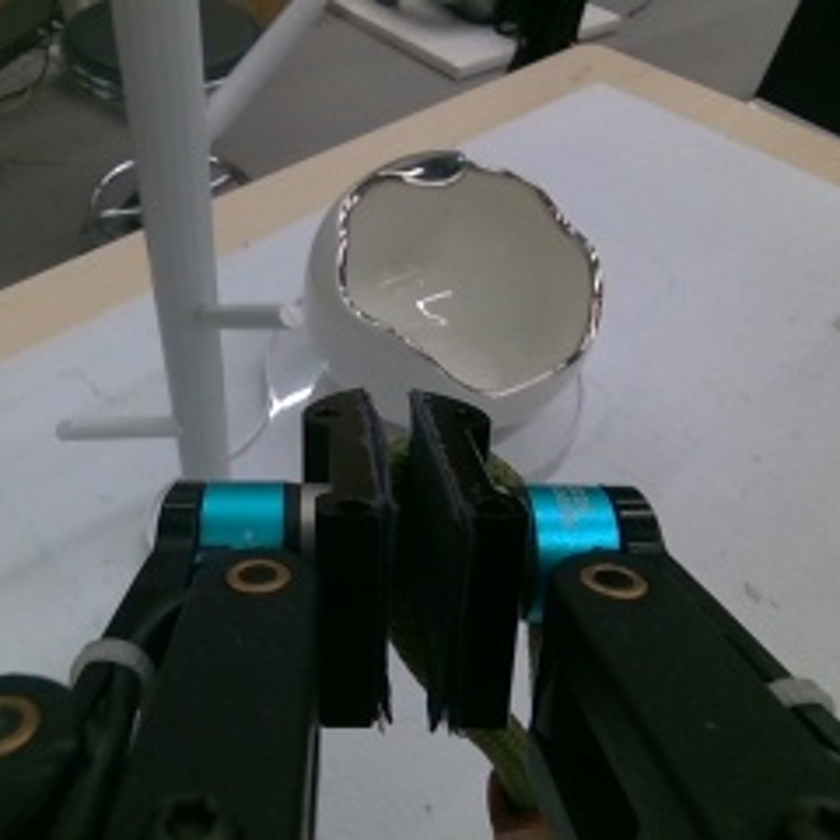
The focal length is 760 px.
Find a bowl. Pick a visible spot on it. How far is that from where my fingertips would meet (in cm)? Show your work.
Where the fingertips would meet: pixel (380, 470), depth ≈ 11.4 cm
Bowl: pixel (453, 271), depth ≈ 38.8 cm
Ahead = object depth - fingertip depth = 38.8 - 11.4 = 27.4 cm
Right of the fingertips ≈ 6.1 cm
Down from the fingertips ≈ -8.3 cm
Total distance = √(ahead² + right² + down²) = √(27.4² + 6.1² + (-8.3)²) = 29.3 cm
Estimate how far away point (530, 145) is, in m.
0.592
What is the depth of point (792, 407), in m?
0.413
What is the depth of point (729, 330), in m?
0.453
